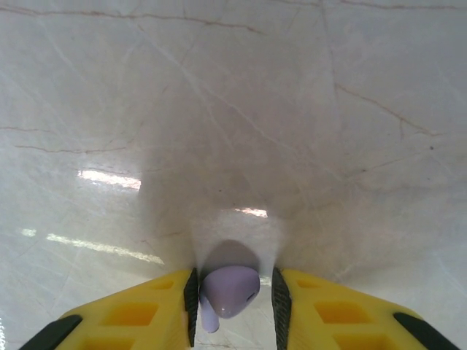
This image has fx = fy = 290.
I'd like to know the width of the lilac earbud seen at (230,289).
roughly 1.4 cm
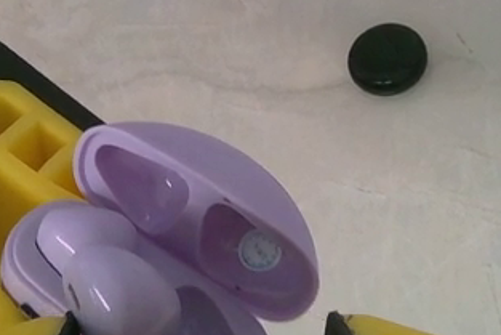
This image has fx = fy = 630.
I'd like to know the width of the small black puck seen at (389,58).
roughly 4.9 cm
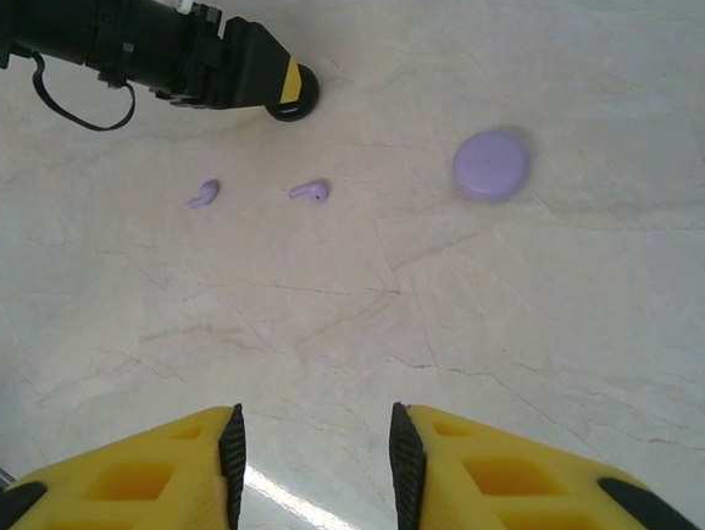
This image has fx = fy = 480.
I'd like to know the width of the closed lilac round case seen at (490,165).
roughly 4.9 cm
